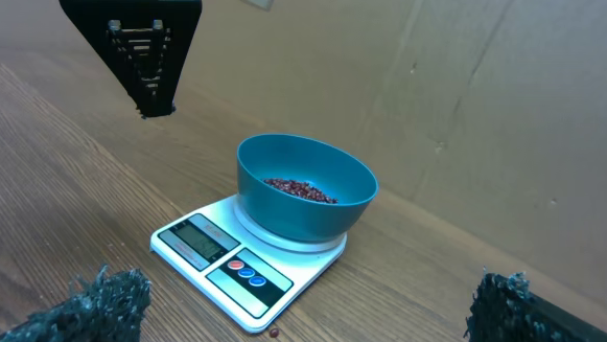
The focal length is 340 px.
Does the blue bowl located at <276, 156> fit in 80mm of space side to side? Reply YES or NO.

NO

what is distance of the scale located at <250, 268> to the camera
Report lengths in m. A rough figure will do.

Approximately 0.34m.

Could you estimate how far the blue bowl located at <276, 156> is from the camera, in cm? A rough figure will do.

I'd estimate 46cm.

